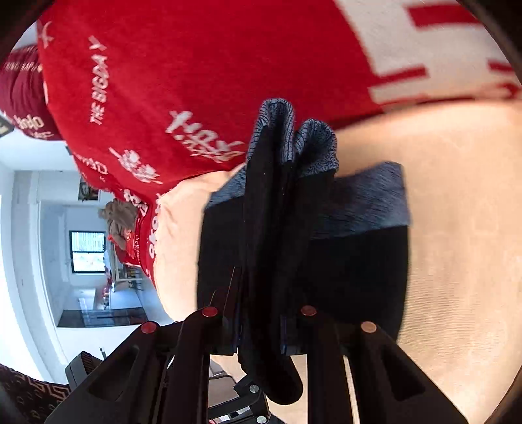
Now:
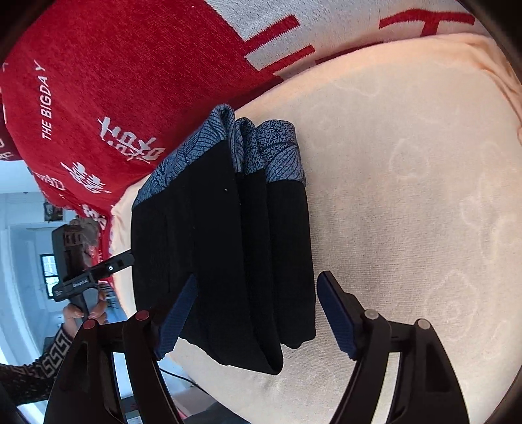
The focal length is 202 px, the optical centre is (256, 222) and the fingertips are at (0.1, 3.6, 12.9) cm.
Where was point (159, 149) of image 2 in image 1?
[239, 152]
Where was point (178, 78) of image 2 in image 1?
[293, 90]
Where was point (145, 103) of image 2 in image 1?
[242, 105]
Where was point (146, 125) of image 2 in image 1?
[235, 127]
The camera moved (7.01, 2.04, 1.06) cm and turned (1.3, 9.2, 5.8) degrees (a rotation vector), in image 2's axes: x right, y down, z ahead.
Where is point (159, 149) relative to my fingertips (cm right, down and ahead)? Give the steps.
In image 1: (239, 152)
Lens distortion: too large to triangulate
Depth ≈ 28.3 cm
Right of the camera ≈ -15.7 cm
Down from the camera ≈ -11.7 cm
From the fingertips = (right, down, depth) − fingertips = (-15.7, -11.7, 28.3) − (0.1, 3.6, 12.9) = (-15.8, -15.3, 15.4) cm
Would closing now pinch that exact spot? no
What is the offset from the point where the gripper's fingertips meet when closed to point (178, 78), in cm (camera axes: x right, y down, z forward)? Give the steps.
In image 1: (293, 90)
Lens distortion: too large to triangulate
Depth ≈ 14.4 cm
Right of the camera ≈ -7.3 cm
Down from the camera ≈ -13.6 cm
From the fingertips = (right, down, depth) − fingertips = (-7.3, -13.6, 14.4) − (0.1, 3.6, 12.9) = (-7.4, -17.2, 1.5) cm
Would closing now pinch that exact spot? no
